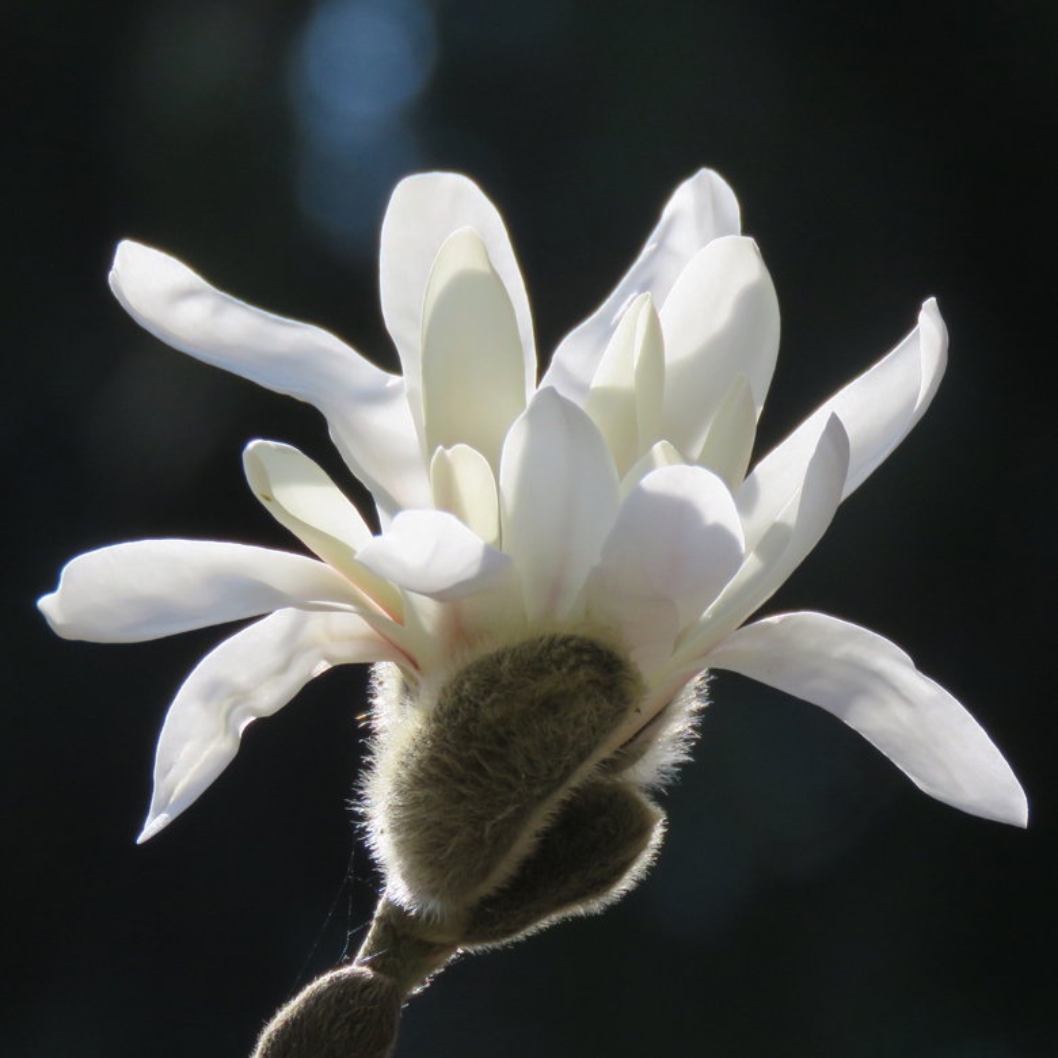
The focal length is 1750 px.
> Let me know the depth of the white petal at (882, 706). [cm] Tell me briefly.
Approximately 15.2 centimeters.
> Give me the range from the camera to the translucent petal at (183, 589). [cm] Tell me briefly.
Close to 14.5 centimeters.
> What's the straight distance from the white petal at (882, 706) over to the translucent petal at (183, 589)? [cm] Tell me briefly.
It's about 6.1 centimeters.
